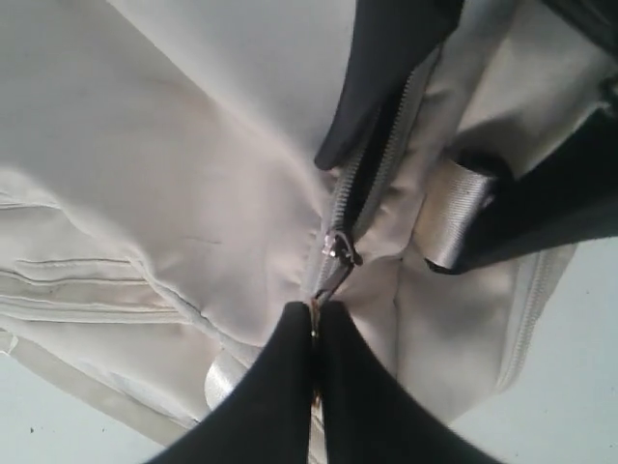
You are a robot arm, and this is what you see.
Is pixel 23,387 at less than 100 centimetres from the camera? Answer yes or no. yes
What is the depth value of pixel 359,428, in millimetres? 67
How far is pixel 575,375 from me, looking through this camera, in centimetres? 31.6
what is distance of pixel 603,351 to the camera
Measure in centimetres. 31.2
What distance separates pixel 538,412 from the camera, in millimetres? 321
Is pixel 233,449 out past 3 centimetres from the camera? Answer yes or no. yes
